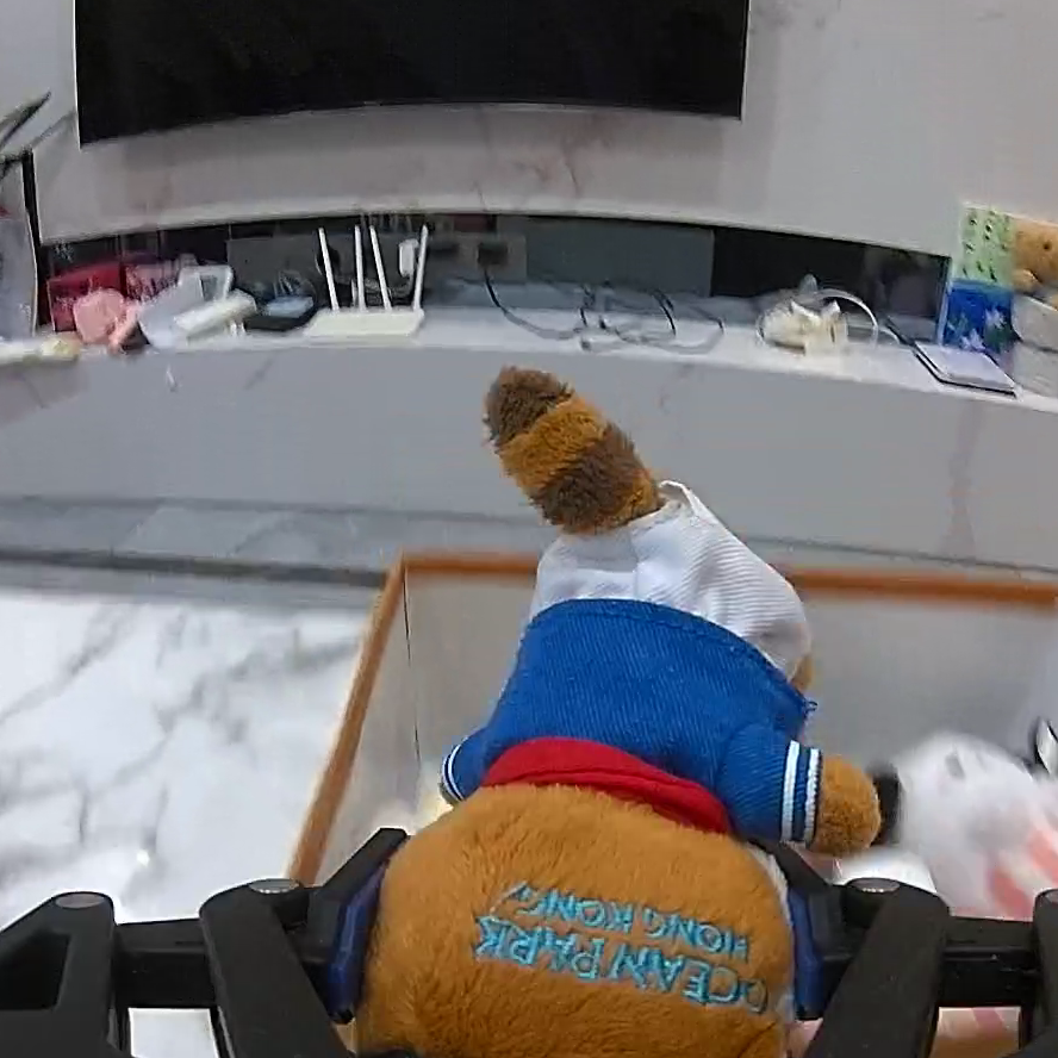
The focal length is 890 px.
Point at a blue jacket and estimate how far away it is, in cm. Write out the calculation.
Pixel: (651, 680)
Edges: (501, 694), (799, 733)
Apparent size = √((799 − 501)² + (733 − 694)²) = 301 px
Actual size ≈ 4.6 cm
Distance from the camera = focal length × actual size / apparent size = 890 × 4.6 / 301 = 13.6 cm
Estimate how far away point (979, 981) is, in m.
0.09
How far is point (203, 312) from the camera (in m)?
1.41
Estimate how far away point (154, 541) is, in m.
1.42
